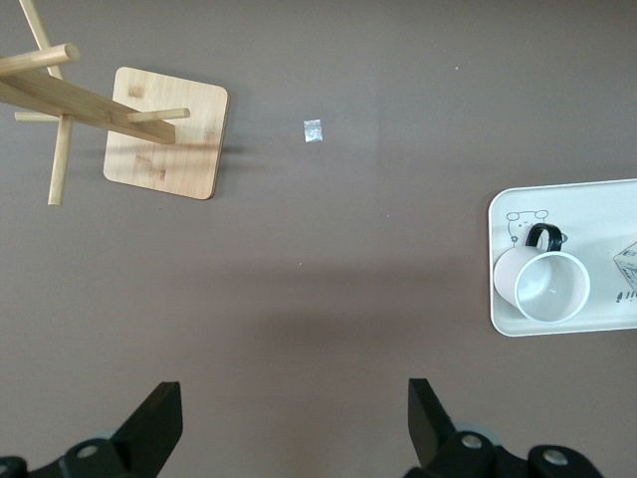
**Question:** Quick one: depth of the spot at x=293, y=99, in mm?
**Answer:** 533 mm from the camera.

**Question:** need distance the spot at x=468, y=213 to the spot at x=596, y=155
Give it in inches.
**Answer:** I'd say 7.6 in.

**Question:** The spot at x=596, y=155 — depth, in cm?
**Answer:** 53.3 cm.

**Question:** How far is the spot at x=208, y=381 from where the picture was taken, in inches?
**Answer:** Looks like 23.3 in.

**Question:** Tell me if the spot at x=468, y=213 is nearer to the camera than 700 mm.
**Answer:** Yes.

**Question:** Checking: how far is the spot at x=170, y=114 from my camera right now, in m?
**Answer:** Somewhere near 0.390 m.

